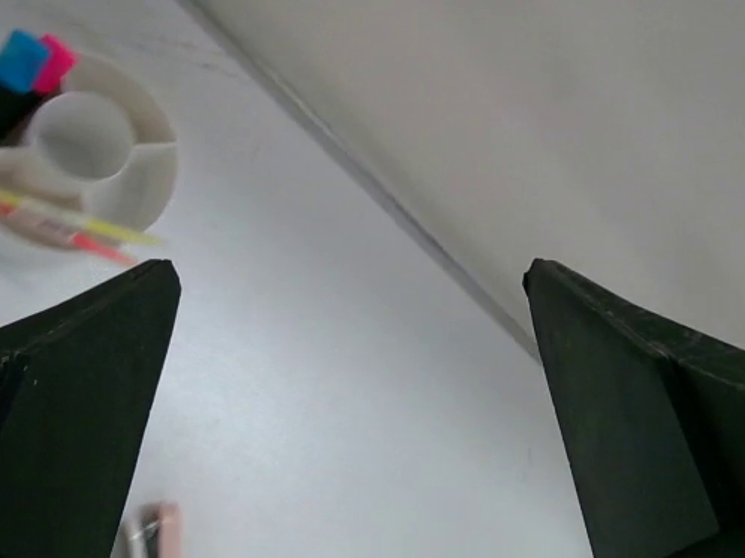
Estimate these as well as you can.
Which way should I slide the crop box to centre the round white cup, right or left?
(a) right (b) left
(b)
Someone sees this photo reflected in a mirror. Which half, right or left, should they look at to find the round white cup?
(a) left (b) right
(b)
